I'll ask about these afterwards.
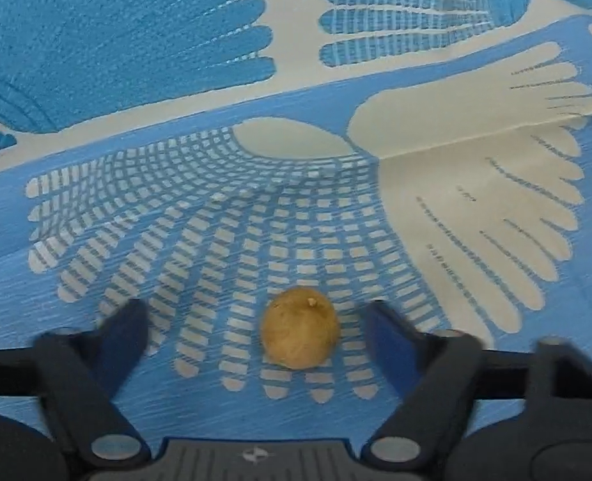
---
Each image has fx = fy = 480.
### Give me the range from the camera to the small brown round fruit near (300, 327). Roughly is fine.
0.14 m

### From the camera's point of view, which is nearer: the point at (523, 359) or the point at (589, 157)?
the point at (523, 359)

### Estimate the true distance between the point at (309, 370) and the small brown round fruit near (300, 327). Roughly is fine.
0.02 m

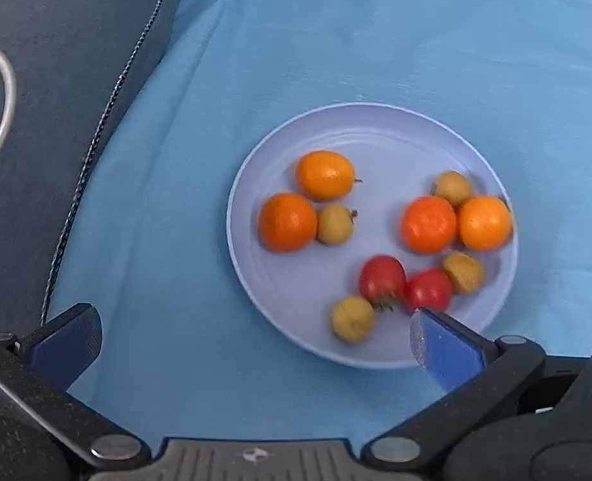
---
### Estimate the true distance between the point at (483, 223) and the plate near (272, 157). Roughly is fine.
0.15 m

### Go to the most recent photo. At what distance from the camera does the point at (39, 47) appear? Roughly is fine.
0.24 m

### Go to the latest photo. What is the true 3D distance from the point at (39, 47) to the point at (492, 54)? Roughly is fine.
0.38 m

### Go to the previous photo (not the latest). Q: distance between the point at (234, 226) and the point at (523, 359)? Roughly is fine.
0.11 m

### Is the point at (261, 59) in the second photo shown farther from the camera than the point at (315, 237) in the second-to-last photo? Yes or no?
yes

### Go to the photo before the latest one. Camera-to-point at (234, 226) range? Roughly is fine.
0.17 m

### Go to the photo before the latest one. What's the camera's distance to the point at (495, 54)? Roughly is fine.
0.20 m

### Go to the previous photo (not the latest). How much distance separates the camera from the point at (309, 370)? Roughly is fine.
0.15 m

